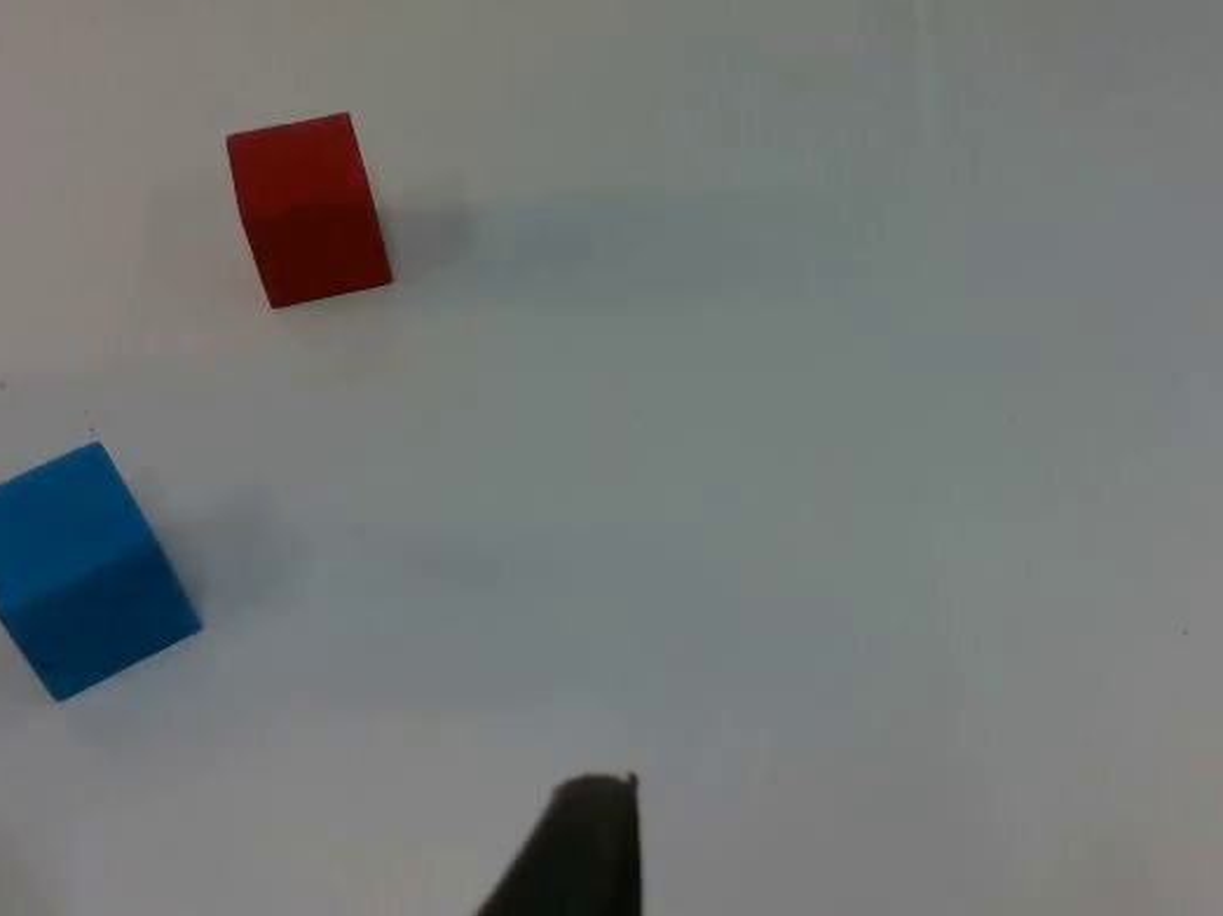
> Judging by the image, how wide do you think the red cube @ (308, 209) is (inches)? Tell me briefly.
1.9 in wide.
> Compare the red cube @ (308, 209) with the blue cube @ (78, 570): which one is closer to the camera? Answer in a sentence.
The blue cube is nearer the lens.
